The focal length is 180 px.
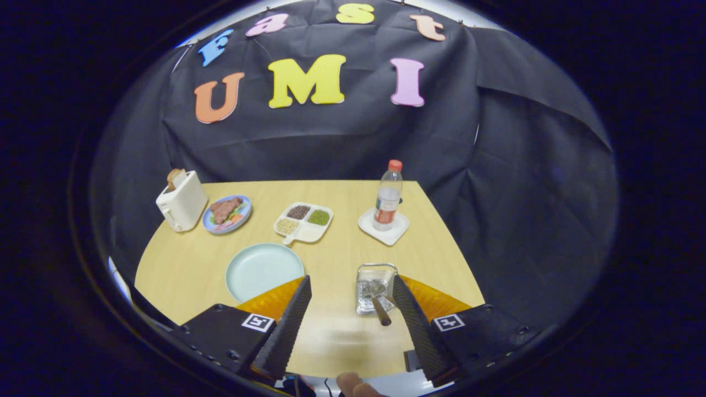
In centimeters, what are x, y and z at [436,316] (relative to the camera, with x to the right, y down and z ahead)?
(4.4, 7.4, 7.2)

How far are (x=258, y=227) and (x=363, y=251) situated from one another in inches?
13.13

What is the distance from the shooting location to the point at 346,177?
86.3 cm

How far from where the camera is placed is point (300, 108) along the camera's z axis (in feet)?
2.09

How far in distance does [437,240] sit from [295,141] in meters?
0.72

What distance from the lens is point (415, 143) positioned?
2.551 feet

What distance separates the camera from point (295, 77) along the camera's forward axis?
53.7cm

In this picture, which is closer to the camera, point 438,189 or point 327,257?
point 327,257

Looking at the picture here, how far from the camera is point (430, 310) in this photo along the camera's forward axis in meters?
0.08

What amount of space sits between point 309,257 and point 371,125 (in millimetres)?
650

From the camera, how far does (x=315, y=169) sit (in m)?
0.82

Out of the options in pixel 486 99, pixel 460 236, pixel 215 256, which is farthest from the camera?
pixel 460 236

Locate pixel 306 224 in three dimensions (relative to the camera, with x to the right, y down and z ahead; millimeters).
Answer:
(-151, 74, 502)

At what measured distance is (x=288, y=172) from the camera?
0.81 metres

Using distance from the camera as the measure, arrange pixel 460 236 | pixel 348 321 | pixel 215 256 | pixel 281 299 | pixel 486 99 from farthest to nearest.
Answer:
pixel 460 236
pixel 486 99
pixel 215 256
pixel 348 321
pixel 281 299

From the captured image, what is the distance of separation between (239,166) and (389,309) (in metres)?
0.93

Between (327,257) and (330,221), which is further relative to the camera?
(330,221)

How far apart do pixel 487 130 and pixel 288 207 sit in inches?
38.08

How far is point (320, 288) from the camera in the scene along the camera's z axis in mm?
345

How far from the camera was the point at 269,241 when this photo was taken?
0.45 metres

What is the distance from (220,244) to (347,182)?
56.1 cm

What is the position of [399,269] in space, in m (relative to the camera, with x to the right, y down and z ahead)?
(0.098, 0.185, 0.390)

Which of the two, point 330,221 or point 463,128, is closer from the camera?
point 330,221
